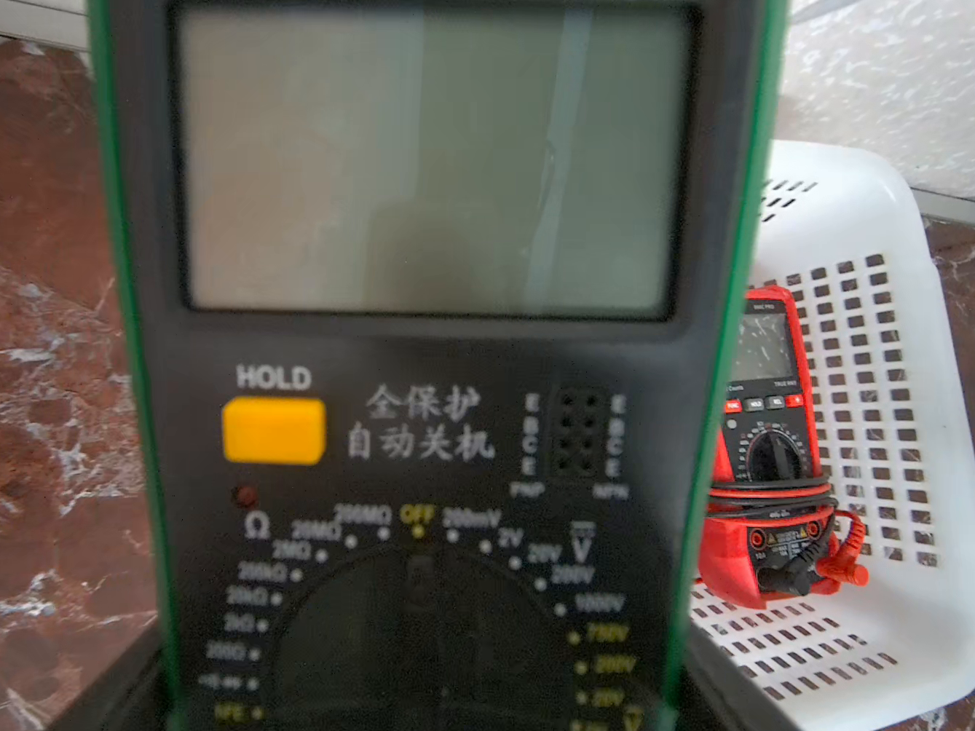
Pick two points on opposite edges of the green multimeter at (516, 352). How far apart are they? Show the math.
Actual size ≈ 8.2 cm
Opposite edges: (129, 352), (729, 352)
Apparent size = 729 - 129 = 600 px
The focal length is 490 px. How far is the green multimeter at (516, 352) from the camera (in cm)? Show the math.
Distance = focal length · actual size / apparent size = 490 · 8.2 / 600 = 6.7 cm
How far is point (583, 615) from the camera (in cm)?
7.3
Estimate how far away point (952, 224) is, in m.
0.433
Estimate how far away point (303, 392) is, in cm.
6.7
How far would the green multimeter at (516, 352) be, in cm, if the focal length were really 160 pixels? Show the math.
Distance = focal length · actual size / apparent size = 160 · 8.2 / 600 = 2.2 cm
